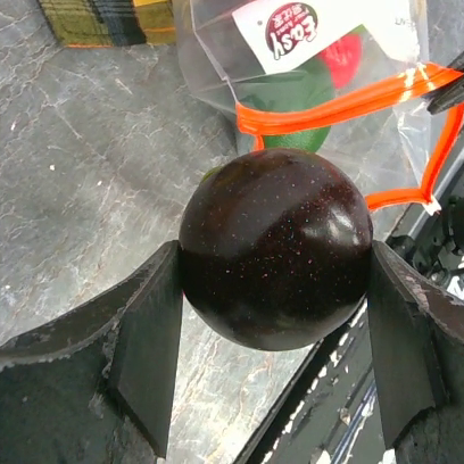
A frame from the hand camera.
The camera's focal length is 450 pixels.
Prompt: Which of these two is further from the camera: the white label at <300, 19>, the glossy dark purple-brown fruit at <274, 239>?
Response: the white label

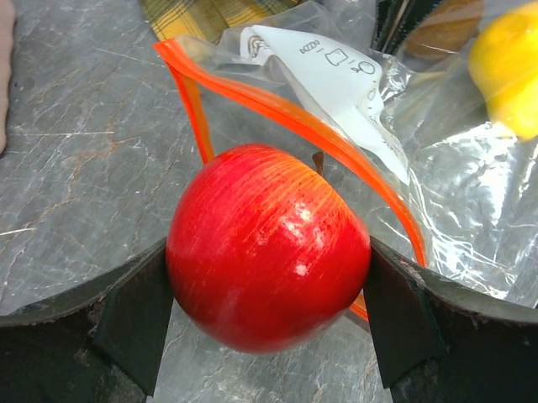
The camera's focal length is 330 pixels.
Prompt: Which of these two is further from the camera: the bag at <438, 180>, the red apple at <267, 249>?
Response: the bag

